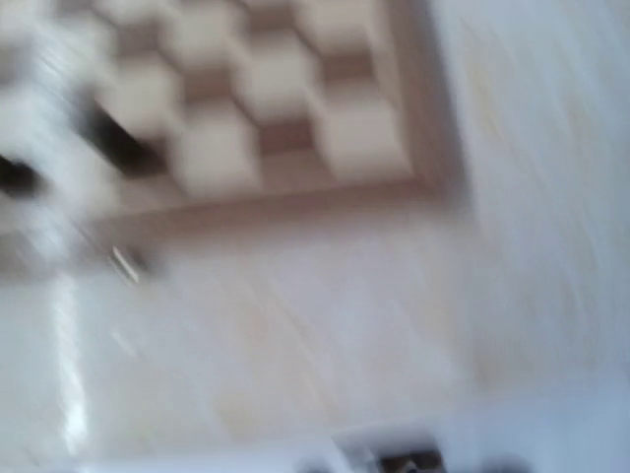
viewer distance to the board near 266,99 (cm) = 20.9
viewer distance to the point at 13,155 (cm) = 20.3
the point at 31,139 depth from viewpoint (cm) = 20.4
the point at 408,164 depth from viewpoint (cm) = 20.7
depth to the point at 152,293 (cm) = 22.2
